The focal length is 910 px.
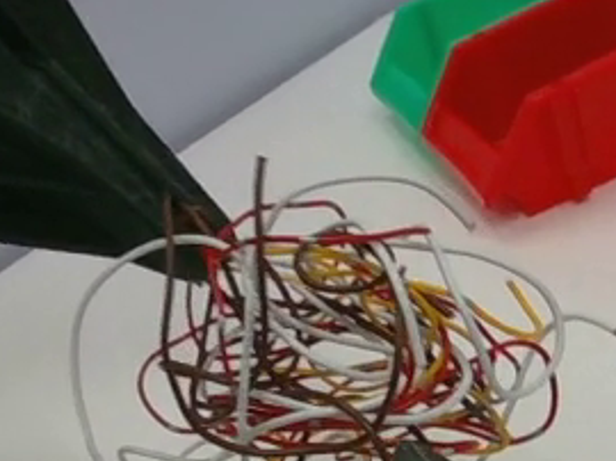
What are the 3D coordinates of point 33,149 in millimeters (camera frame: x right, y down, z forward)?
(-67, -20, 218)

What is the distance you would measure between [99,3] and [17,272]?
10.09 inches

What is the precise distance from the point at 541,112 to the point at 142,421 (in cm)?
29.0

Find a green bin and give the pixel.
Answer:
(487, 14)

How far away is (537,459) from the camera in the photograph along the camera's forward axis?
406mm

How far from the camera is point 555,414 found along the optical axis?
42.6cm

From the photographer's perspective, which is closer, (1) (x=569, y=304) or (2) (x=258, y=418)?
(2) (x=258, y=418)

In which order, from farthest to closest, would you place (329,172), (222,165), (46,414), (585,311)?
(222,165)
(329,172)
(46,414)
(585,311)

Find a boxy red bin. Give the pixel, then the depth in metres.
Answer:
(601, 81), 0.532 metres

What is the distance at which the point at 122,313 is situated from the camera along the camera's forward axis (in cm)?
66.0

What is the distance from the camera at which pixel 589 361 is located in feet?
1.47

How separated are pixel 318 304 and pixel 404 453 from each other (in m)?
0.06

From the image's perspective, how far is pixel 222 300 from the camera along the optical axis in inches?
8.42

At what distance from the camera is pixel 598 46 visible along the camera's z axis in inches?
25.36

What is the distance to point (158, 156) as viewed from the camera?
8.87 inches

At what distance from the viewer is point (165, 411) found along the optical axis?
1.757 ft

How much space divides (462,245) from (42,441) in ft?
0.96

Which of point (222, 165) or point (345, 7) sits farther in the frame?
point (345, 7)

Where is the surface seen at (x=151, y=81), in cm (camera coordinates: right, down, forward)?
(-15.1, -14.2, 88.1)
